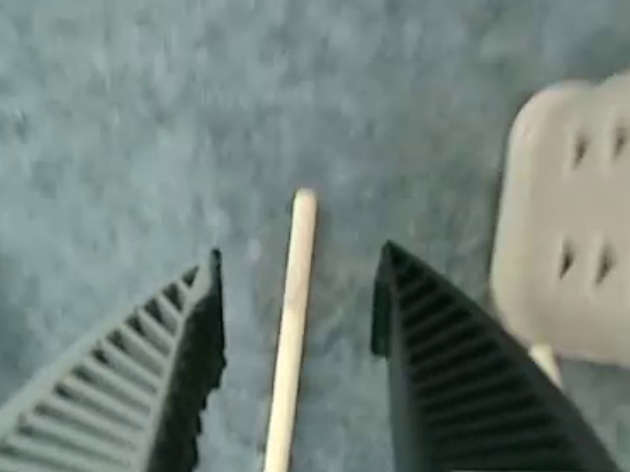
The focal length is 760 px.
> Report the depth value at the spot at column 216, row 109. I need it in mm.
196
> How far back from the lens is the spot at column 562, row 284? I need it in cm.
17
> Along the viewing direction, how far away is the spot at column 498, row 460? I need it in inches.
3
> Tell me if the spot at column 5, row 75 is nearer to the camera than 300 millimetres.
Yes
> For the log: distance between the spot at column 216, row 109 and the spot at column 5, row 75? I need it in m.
0.05
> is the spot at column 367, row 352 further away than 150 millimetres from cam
Yes
